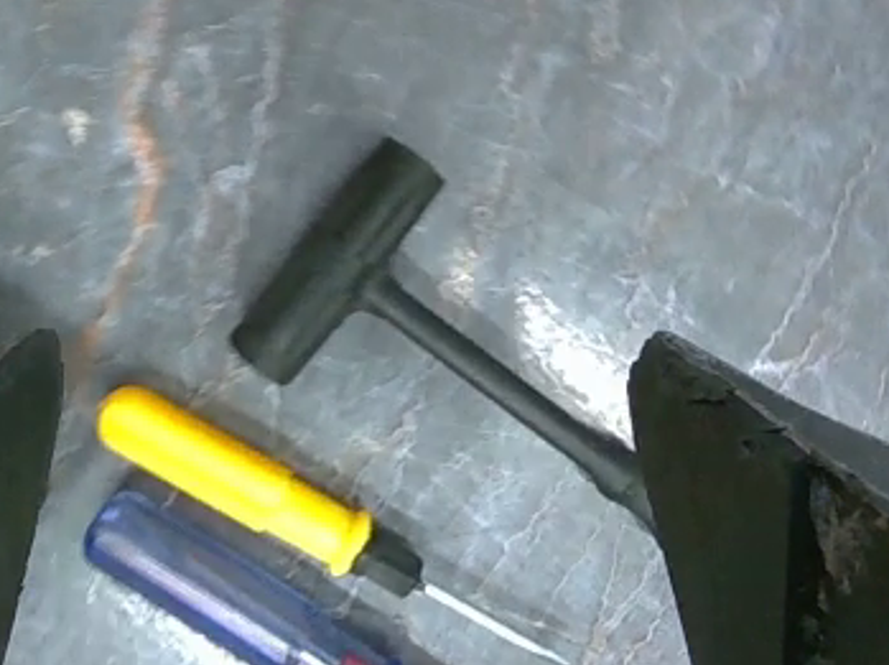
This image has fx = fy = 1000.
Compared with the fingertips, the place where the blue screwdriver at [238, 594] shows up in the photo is lower.
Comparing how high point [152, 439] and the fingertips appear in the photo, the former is lower.
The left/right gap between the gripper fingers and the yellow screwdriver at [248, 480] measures 2.7 cm to the left.
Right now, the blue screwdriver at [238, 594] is 15.3 cm from the gripper tips.
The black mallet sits 11.5 cm from the gripper's fingertips.
